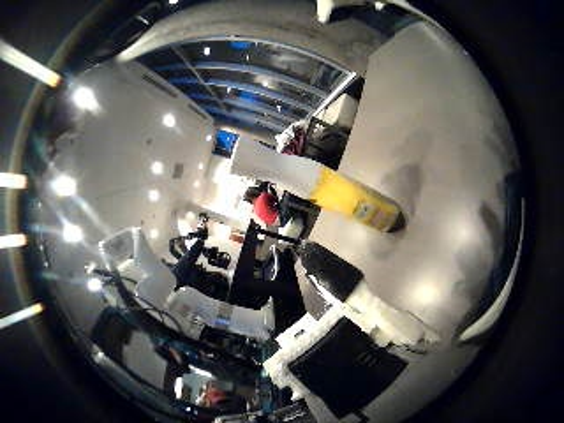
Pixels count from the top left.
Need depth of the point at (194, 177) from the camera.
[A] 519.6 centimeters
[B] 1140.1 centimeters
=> A
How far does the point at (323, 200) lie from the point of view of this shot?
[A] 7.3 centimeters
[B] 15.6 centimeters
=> B
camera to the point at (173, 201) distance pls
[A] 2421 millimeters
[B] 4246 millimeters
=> B
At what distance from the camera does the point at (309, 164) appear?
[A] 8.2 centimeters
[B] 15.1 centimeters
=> B
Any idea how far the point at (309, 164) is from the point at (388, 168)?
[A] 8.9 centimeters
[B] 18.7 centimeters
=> B
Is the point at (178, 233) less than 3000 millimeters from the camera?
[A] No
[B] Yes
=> A
